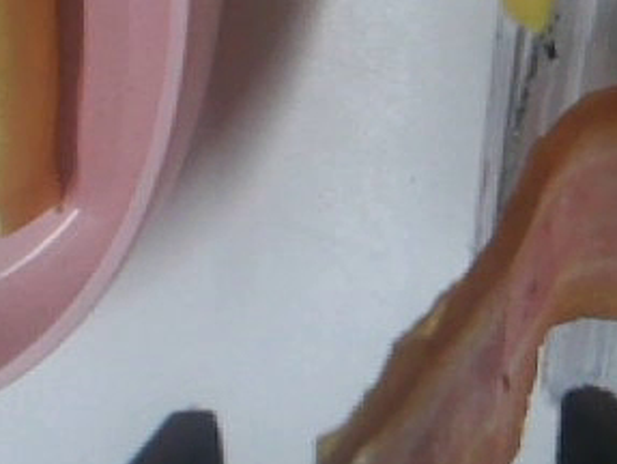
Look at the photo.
Q1. Say the depth of the point at (39, 108). (in centimetres) Tell me briefly.
A1. Estimated at 19.5 cm.

Q2. Does the camera see the point at (287, 261) at a greater distance than the point at (538, 76)?
A2. yes

Q3. Taking depth into account, what's the distance between the point at (69, 7) and the point at (308, 342) in centimetres? Tell me briefly.
A3. Straight line: 7.7 cm.

Q4. dist the point at (600, 331) to the point at (287, 261) in centimetres? Tell me briefly.
A4. 6.0 cm or so.

Q5. Compute the depth of the point at (600, 331) in camera coordinates. (in centimetres) Tell me briefly.
A5. Around 19.0 cm.

